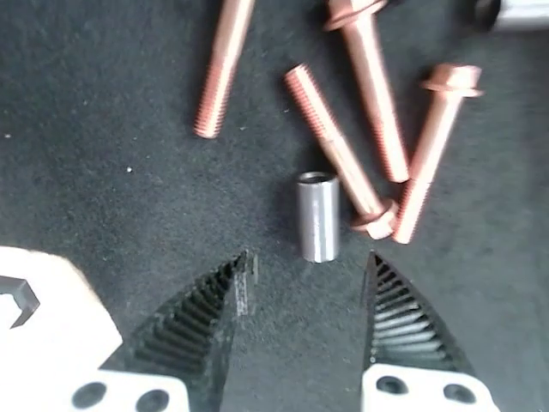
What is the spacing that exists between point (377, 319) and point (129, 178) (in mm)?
110

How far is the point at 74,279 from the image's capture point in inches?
6.57

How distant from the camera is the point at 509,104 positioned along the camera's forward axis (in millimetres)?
183

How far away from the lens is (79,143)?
5.85 inches

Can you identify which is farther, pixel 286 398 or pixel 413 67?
pixel 286 398

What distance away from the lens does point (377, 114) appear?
16.5 centimetres

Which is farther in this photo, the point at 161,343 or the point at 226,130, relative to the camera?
the point at 226,130

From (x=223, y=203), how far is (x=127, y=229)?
0.041 m

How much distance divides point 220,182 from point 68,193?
0.060 meters

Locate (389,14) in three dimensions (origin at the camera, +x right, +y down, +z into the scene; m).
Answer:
(0.048, -0.075, 0.157)

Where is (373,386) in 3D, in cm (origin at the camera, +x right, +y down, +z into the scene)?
(2.0, 3.6, 7.5)

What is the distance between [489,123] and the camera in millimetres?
184

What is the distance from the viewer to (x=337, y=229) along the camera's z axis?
178mm

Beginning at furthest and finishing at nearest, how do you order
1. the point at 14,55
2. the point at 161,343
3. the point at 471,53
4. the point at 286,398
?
1. the point at 286,398
2. the point at 471,53
3. the point at 14,55
4. the point at 161,343

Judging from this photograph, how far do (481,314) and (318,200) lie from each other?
0.134 metres

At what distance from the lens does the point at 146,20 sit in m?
0.140

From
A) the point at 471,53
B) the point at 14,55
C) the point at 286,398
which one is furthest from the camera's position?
the point at 286,398

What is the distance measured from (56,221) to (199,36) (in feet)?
0.302

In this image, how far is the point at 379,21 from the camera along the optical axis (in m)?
0.157

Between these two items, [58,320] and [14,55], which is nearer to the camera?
[14,55]

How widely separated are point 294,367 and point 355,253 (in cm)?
7.0

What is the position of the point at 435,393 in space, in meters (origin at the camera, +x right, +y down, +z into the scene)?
(0.031, 0.036, 0.074)

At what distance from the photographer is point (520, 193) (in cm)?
20.1
